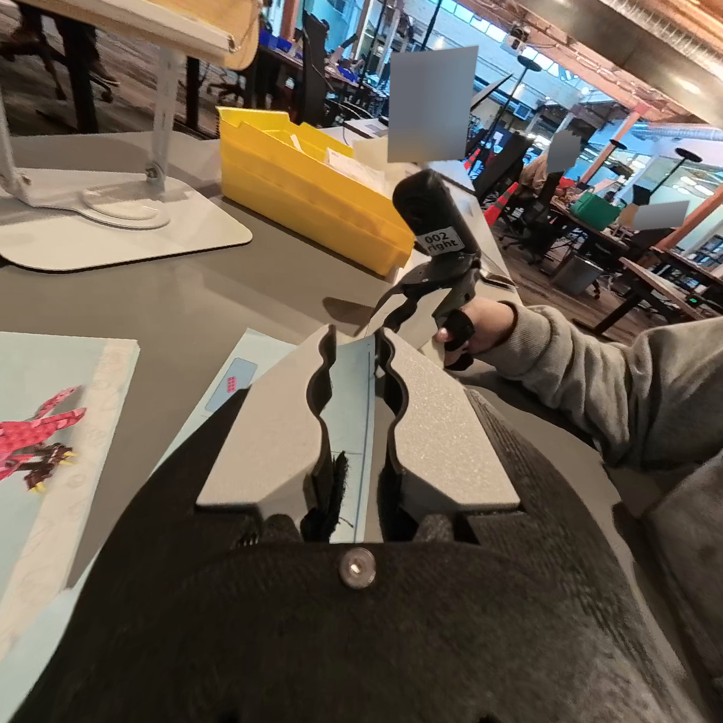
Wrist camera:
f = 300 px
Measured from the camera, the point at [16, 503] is 5.4in away.
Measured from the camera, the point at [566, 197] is 165.7in away.
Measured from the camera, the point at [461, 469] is 2.8in away.
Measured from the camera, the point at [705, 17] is 143.0in away.
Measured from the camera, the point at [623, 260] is 108.7in away.
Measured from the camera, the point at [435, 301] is 10.1in away.
